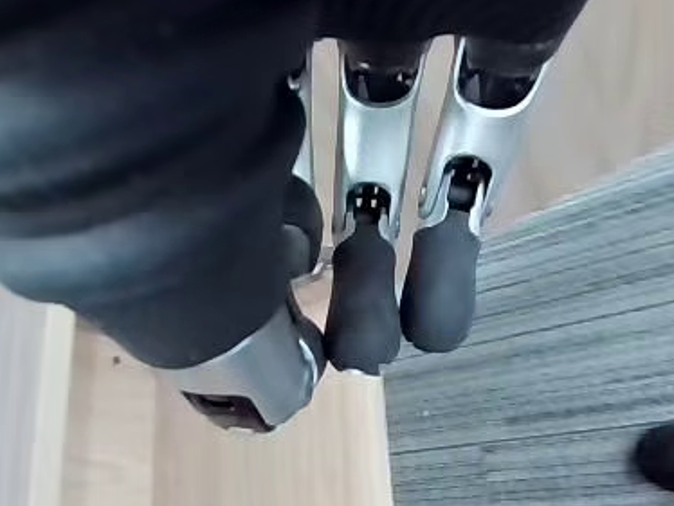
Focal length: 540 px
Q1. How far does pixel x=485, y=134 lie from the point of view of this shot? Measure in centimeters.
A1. I'd say 12.6 cm.

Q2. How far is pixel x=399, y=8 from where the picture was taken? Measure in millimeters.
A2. 69 mm from the camera.

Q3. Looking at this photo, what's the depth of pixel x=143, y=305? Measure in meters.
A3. It's about 0.073 m away.

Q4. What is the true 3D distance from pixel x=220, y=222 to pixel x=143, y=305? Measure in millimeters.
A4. I get 17 mm.

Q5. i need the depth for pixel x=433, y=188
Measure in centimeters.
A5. Close to 13.8 cm.

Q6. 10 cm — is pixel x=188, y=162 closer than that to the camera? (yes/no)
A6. Yes

